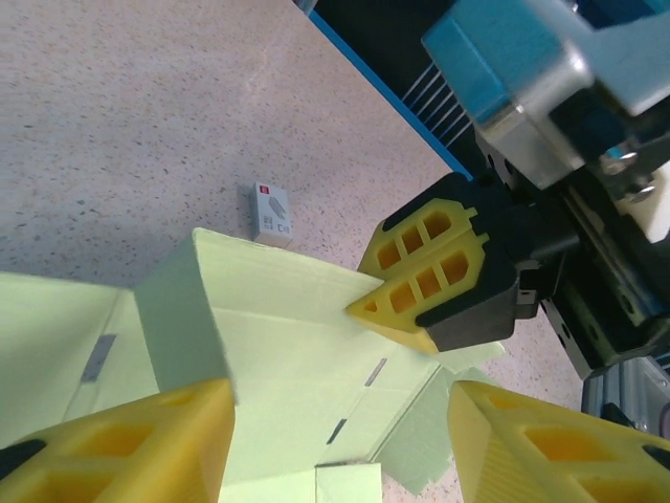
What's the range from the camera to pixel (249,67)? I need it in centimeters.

48.3

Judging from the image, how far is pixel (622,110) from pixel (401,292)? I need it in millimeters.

95

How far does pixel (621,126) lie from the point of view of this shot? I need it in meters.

0.081

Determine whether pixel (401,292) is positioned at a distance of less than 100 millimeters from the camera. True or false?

false

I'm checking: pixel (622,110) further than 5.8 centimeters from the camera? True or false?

true

